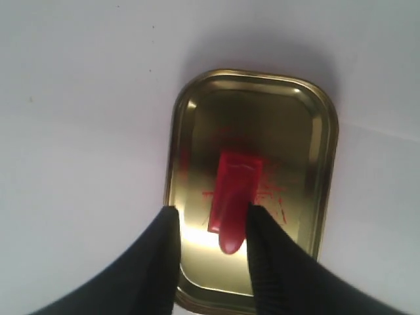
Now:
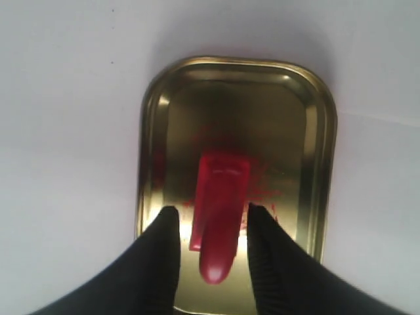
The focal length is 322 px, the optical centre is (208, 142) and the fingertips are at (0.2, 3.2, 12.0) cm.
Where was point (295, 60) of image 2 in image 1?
[305, 76]
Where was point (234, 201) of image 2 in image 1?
[247, 190]
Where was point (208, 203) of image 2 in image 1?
[225, 192]
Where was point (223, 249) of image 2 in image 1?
[236, 230]
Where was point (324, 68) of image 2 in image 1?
[332, 84]
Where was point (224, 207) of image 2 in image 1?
[239, 196]
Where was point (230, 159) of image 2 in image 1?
[246, 156]
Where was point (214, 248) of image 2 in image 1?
[229, 229]
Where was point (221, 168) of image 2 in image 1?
[238, 163]
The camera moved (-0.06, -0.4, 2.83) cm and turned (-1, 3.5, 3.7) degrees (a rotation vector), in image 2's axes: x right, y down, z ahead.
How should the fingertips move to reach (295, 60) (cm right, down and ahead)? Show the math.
Match in image 1: (305, 76)
Lens distortion: small
Corrected for the turn = (305, 76) rotated by (1, -3.5, -3.7) degrees = (280, 66)
Parallax in x = 280 − 295 = -15 px
Pixels from centre = 280 − 208 = 72 px
Depth = (focal length × move right − pixels from centre × move ahead) / parallax = (322 × (-0.06) − 72 × 2.83) / (-15) = (-19.32 − 203.76) / (-15) = -223.08 / (-15) = 14.9 cm
Right of the camera = (x − centre x) × depth / focal length = (295 − 208) × 14.9 / 322 = 4.0 cm
Down from the camera = (y − centre y) × depth / focal length = (60 − 142) × 14.9 / 322 = -3.8 cm
Offset = (right, down, depth) − fingertips = (4.0, -3.8, 14.9) − (0.2, 3.2, 12.0) = (3.8, -7.0, 2.9) cm
Would closing now pinch that exact spot? no
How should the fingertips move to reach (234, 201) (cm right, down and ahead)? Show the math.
Match in image 1: (247, 190)
Lens distortion: small
Corrected for the turn = (247, 190) rotated by (1, -3.5, -3.7) degrees = (230, 182)
Parallax in y = 182 − 201 = -19 px
Pixels from centre = 182 − 142 = 40 px
Depth = (focal length × move down − pixels from centre × move ahead) / parallax = (322 × (-0.4) − 40 × 2.83) / (-19) = (-128.8 − 113.2) / (-19) = -242 / (-19) = 12.7 cm
Right of the camera = (x − centre x) × depth / focal length = (234 − 208) × 12.7 / 322 = 1.0 cm
Down from the camera = (y − centre y) × depth / focal length = (201 − 142) × 12.7 / 322 = 2.3 cm
Offset = (right, down, depth) − fingertips = (1.0, 2.3, 12.7) − (0.2, 3.2, 12.0) = (0.8, -0.9, 0.7) cm
Would closing now pinch that exact spot? maybe
